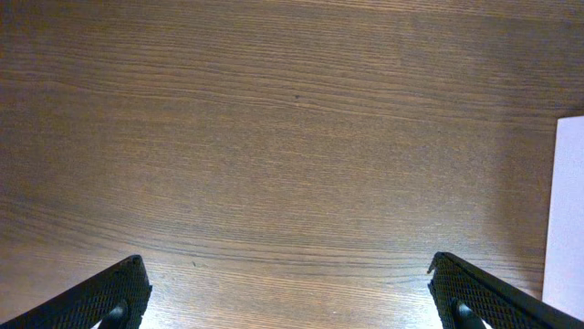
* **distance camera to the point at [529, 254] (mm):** 297
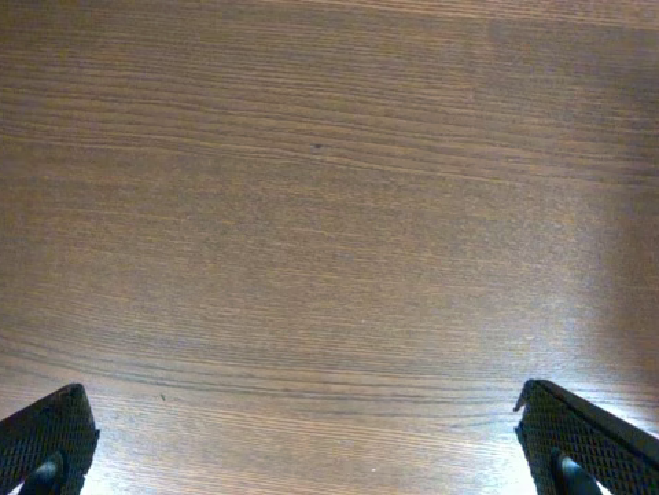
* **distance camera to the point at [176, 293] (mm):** 307
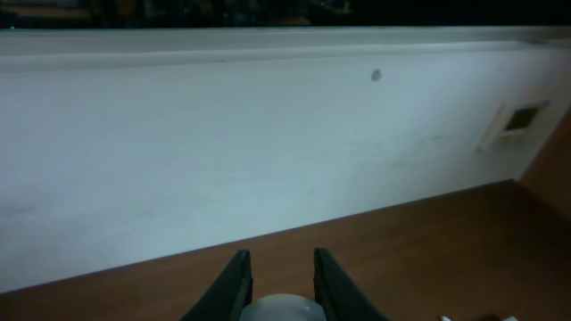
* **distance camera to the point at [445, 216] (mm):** 688
